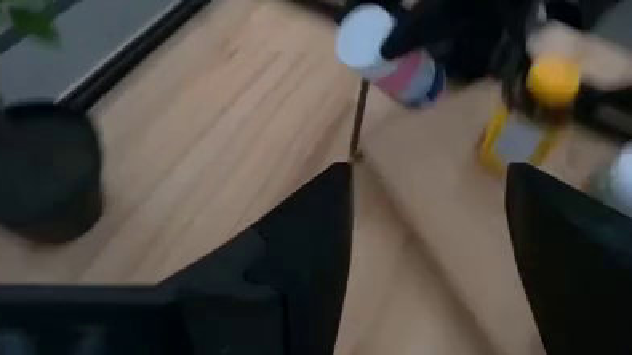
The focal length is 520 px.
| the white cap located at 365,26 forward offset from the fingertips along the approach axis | 0.19 m |
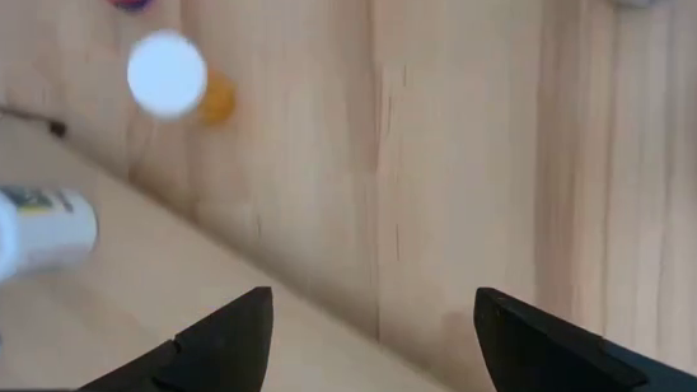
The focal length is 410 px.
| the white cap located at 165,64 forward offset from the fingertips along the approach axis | 0.16 m |
